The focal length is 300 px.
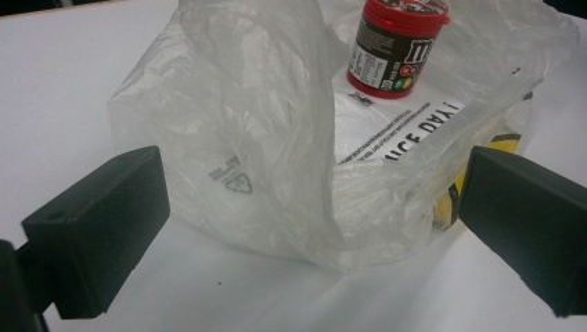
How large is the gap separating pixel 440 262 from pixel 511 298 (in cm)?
3.7

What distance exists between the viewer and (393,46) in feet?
0.776

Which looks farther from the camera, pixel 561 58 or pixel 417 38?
pixel 561 58

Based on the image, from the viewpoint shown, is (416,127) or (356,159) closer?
(356,159)

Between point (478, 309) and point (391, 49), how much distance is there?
189 millimetres

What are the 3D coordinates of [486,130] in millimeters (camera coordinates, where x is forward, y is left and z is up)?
(187, -121, 22)

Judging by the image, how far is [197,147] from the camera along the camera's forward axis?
18.9cm

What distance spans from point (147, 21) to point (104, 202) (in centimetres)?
34.1

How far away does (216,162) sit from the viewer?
193mm

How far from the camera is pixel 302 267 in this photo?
154 mm

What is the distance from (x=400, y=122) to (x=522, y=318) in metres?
0.153

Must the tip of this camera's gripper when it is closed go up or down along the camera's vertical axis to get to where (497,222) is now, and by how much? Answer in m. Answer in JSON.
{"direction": "down", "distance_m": 0.018}

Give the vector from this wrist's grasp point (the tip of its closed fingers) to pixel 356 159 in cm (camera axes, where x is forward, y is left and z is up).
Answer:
(10.6, -4.0, 0.0)

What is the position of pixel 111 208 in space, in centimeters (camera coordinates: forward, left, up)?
(6.6, 4.1, -0.9)

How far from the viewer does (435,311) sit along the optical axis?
0.145m

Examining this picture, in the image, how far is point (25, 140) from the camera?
193mm

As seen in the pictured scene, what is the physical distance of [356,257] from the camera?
0.151m

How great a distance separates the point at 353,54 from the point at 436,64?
0.344 ft

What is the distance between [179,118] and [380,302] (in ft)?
0.494

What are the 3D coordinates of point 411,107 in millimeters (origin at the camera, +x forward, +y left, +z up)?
(266, -105, 52)

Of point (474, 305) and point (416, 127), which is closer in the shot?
point (474, 305)

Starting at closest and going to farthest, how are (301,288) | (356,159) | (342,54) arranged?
(301,288) → (356,159) → (342,54)

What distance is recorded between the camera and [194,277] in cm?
14.4

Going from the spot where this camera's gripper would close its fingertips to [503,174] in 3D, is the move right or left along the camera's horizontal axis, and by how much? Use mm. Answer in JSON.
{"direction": "right", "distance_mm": 42}

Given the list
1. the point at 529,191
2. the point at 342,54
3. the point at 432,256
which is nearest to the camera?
the point at 529,191

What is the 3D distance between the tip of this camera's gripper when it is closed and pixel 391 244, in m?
0.083

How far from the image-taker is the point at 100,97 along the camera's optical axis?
0.761ft
